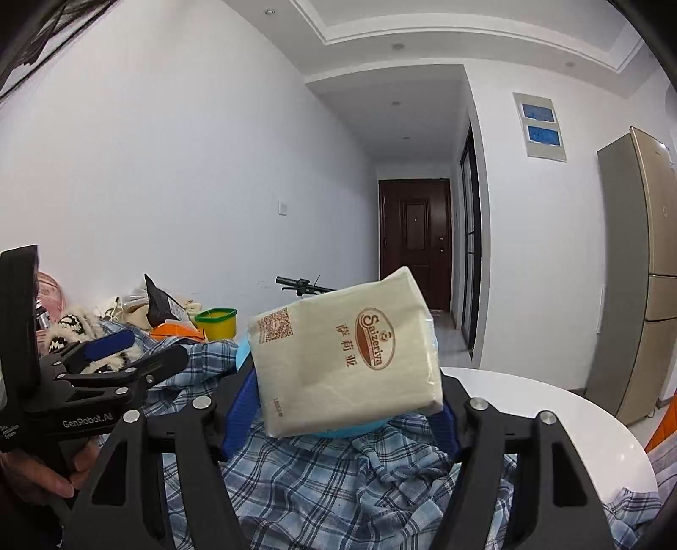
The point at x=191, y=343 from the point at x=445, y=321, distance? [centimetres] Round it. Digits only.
367

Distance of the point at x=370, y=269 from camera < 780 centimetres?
Yep

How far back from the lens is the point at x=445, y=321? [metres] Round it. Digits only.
3.55

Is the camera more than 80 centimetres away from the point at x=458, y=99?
Yep

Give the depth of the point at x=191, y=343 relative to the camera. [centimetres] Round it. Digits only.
39

